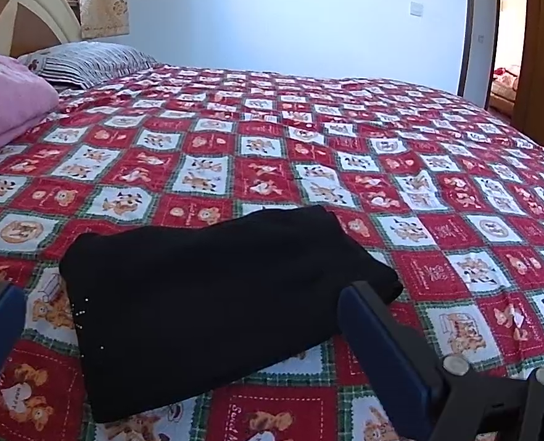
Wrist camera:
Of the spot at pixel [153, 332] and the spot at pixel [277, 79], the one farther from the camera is the spot at pixel [277, 79].
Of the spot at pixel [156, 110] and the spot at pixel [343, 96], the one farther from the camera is the spot at pixel [343, 96].
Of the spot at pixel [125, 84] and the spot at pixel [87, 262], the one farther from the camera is the spot at pixel [125, 84].
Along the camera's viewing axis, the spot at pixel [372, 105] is 1171 mm out.
